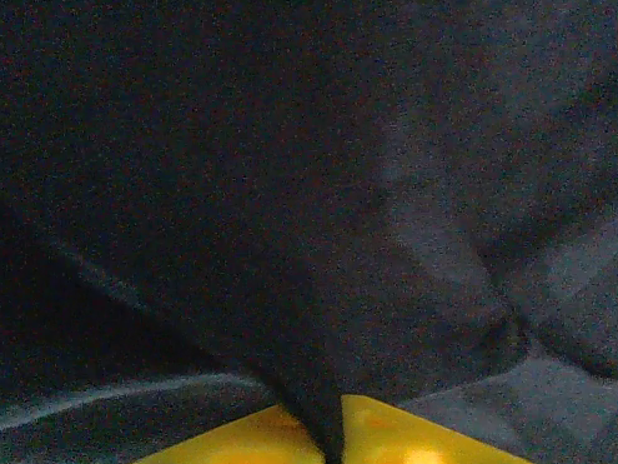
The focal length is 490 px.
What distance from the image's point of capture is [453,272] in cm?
13.3

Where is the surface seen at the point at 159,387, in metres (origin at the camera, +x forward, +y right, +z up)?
(0.101, -0.031, -0.032)

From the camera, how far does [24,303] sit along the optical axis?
8.2 centimetres

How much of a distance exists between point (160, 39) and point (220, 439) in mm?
59

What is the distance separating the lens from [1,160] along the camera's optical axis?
0.233ft

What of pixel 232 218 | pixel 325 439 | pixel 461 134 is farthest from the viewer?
pixel 461 134

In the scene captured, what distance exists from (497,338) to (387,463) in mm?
112

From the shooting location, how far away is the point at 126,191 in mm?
82

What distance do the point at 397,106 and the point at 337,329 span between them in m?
0.06

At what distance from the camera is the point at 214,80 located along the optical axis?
0.08m

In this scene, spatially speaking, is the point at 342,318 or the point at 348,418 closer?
the point at 348,418

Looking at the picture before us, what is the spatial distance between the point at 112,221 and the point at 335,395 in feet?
0.16

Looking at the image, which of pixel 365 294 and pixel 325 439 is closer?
pixel 325 439

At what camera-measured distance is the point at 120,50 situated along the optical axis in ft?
0.23

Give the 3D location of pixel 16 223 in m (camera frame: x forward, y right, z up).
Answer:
(0.075, -0.045, 0.001)

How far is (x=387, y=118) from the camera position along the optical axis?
0.10 m

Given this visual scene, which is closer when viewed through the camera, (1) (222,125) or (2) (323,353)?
(1) (222,125)

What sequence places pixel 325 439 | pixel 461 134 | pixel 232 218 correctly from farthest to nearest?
pixel 461 134 > pixel 232 218 > pixel 325 439

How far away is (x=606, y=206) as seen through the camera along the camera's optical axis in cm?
16.5

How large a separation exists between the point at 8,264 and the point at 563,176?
139mm

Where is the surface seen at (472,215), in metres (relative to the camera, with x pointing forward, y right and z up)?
(0.131, 0.044, 0.004)

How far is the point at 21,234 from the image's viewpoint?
3.01 inches
